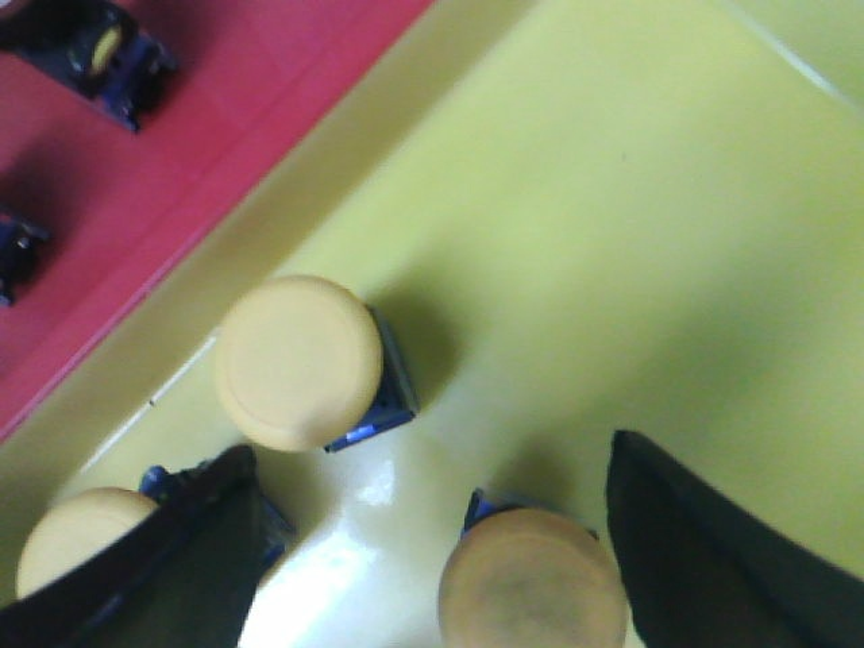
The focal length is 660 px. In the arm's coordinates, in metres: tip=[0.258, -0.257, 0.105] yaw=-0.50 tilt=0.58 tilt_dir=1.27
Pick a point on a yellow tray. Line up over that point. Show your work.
Yellow tray: at (591, 203)
Where the gripper would land: (483, 471)
Gap right in the picture: about 0.039 m
Gap up in the picture: about 0.085 m
Picture right, in the arm's axes = (cos(yaw), sin(yaw)) = (cos(-0.50), sin(-0.50)) = (0.878, -0.479)
Picture up, in the arm's axes = (-sin(yaw), cos(yaw)) = (0.479, 0.878)
Move = gap right * picture right + gap up * picture up = 0.039 * (0.878, -0.479) + 0.085 * (0.479, 0.878) = (0.075, 0.056) m
Target = tip + move = (0.258, -0.257) + (0.075, 0.056) = (0.333, -0.201) m
Distance to move = sqrt(0.075^2 + 0.056^2) = 0.094 m
Lined up before the move (within 0.02 m)? 0.094 >= 0.02, so no
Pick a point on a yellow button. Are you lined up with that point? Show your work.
Yellow button: at (299, 347)
Where the gripper would land: (483, 471)
Gap right in the picture: about -0.034 m
Gap up in the picture: about 0.029 m
Picture right, in the arm's axes = (cos(yaw), sin(yaw)) = (cos(-0.50), sin(-0.50)) = (0.878, -0.479)
Picture up, in the arm's axes = (-sin(yaw), cos(yaw)) = (0.479, 0.878)
Move = gap right * picture right + gap up * picture up = -0.034 * (0.878, -0.479) + 0.029 * (0.479, 0.878) = (-0.016, 0.042) m
Target = tip + move = (0.258, -0.257) + (-0.016, 0.042) = (0.242, -0.215) m
Distance to move = sqrt((-0.016)^2 + 0.042^2) = 0.045 m
Lined up (within 0.02 m)? 0.045 >= 0.02, so no
